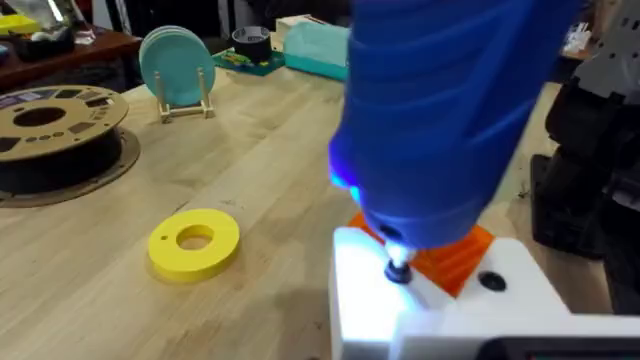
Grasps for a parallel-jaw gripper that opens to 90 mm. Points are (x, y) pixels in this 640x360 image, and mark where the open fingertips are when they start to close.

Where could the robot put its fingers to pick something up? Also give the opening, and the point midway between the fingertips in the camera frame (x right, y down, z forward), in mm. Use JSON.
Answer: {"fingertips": [[197, 246], [249, 233]], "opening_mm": 55, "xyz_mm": [-98, 59, 383]}

